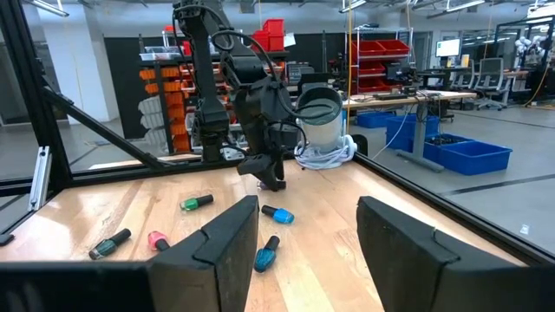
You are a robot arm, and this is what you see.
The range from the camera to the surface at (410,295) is 7.0 cm.
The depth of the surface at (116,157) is 73.5 cm.
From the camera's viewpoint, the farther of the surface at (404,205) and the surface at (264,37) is the surface at (264,37).
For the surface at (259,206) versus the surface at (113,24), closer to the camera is the surface at (259,206).
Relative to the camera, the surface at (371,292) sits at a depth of 31.2 cm.
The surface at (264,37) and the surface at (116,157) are 185.7 cm apart.
